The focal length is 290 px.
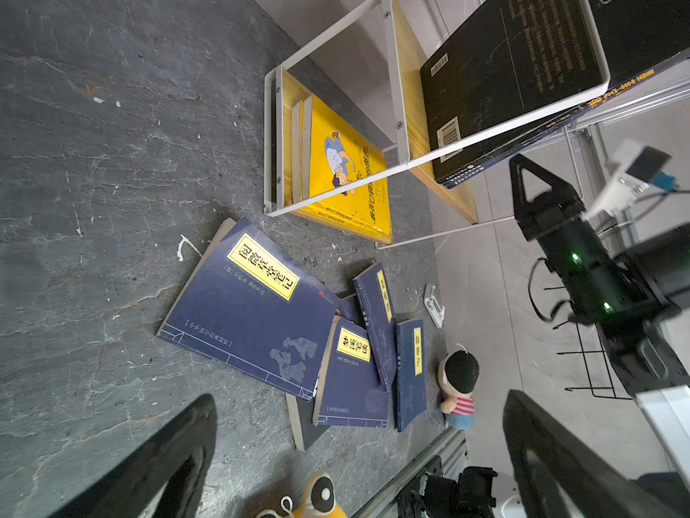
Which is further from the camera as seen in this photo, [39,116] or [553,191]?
[553,191]

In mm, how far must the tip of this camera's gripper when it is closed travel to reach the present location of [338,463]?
402

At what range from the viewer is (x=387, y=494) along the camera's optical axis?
1.652 ft

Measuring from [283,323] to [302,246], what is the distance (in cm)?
12.3

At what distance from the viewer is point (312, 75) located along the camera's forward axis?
1.746 feet

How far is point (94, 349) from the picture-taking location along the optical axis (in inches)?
9.43

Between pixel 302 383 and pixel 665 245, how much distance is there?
419 mm

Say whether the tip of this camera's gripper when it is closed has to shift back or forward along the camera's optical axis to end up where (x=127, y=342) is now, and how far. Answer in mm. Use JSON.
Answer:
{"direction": "forward", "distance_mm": 160}

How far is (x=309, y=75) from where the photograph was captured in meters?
0.526

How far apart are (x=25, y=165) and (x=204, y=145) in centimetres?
14.7

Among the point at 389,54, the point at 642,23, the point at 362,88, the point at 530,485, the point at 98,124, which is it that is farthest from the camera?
the point at 362,88

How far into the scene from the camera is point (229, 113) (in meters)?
0.370

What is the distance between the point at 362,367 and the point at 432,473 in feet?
1.101

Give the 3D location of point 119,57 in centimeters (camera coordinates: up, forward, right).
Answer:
(18.0, 28.2, -21.4)

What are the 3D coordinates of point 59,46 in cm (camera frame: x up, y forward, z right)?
(16.5, 24.8, -23.6)

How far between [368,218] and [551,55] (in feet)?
0.999

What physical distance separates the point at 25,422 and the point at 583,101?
437 millimetres

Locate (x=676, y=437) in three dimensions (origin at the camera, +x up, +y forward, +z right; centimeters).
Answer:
(-18.8, 31.2, 37.4)

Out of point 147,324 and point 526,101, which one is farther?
point 147,324

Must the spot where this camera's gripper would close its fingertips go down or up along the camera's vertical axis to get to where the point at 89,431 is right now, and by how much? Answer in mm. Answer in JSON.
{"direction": "down", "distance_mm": 71}

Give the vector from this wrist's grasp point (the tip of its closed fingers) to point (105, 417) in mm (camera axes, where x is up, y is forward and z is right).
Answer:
(-66, 142, -187)

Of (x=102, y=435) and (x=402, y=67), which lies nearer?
(x=102, y=435)

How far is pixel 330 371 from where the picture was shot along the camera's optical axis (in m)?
0.402

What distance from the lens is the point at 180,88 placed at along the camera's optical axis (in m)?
0.324

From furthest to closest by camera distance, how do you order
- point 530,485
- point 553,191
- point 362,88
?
1. point 362,88
2. point 553,191
3. point 530,485

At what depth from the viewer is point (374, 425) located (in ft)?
1.554

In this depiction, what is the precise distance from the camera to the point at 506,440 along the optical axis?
0.094 m
